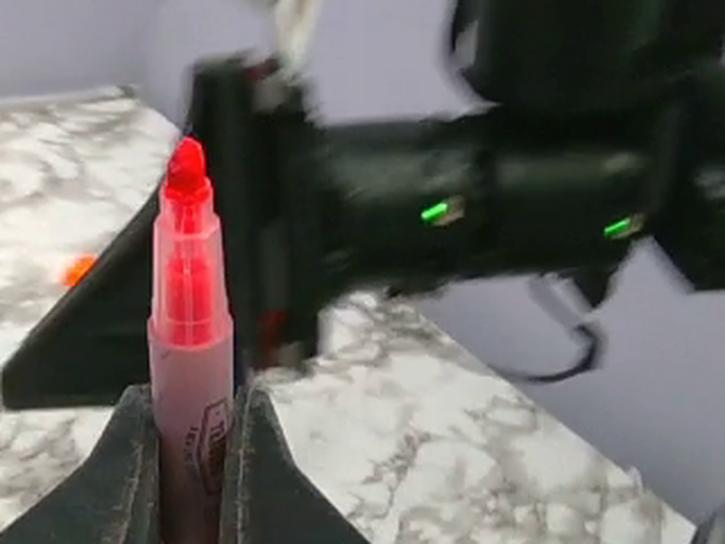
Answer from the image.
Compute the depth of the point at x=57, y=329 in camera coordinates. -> Around 26.2 centimeters.
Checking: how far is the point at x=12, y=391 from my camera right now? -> Around 26.3 centimeters.
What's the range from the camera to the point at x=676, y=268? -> Around 29.3 centimeters.
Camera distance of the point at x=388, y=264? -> Around 28.0 centimeters.
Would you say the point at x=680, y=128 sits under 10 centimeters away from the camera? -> No.
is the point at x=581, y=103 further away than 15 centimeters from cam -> Yes.
